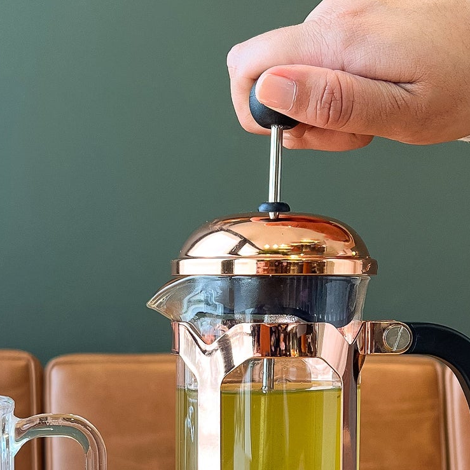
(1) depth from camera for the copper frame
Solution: 23.1 inches
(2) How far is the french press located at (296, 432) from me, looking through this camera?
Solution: 23.1 inches
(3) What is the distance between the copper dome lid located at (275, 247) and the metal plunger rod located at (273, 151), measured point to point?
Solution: 2.0 inches
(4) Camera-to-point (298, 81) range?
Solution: 24.1 inches
